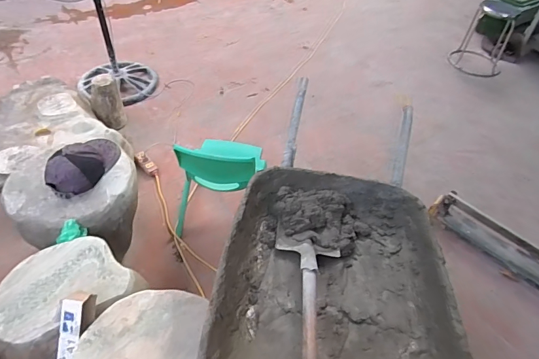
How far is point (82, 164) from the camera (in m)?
1.225
